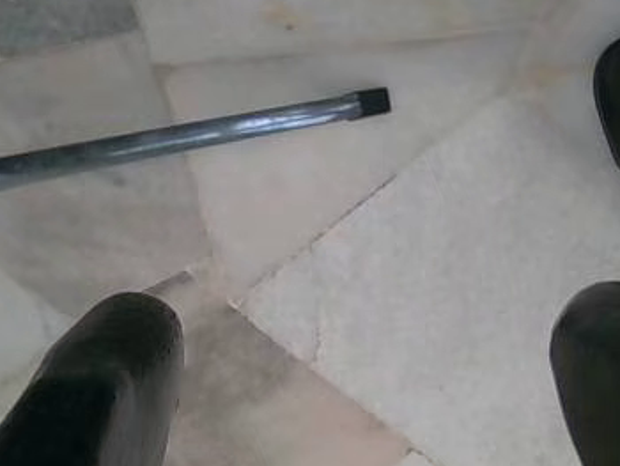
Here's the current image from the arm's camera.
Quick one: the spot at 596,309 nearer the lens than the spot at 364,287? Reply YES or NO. YES
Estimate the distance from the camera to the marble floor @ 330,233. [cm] 65.7 centimetres
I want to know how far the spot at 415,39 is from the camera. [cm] 60.7 centimetres
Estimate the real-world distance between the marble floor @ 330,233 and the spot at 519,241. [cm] 16.8 centimetres
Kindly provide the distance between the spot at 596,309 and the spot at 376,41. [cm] 54.9 centimetres
